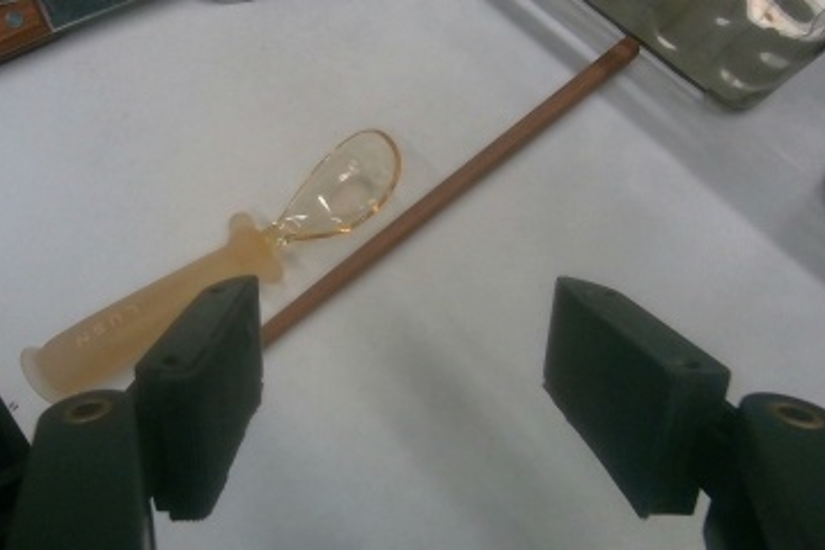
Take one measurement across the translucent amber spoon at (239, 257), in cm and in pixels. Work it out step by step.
Actual span ≈ 13.4 cm
Endpoints: (37, 390), (398, 154)
Span in the image = √((398 - 37)² + (390 - 154)²) = 431 px
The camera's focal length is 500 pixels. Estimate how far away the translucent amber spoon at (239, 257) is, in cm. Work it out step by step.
Distance from the camera = focal length · actual span / span in the image = 500 · 13.4 / 431 = 15.5 cm
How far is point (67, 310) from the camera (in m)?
0.17
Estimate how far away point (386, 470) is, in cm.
14.8
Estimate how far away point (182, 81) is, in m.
0.18
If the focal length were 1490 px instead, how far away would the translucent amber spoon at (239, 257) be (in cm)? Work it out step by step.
Distance from the camera = focal length · actual span / span in the image = 1490 · 13.4 / 431 = 46.3 cm
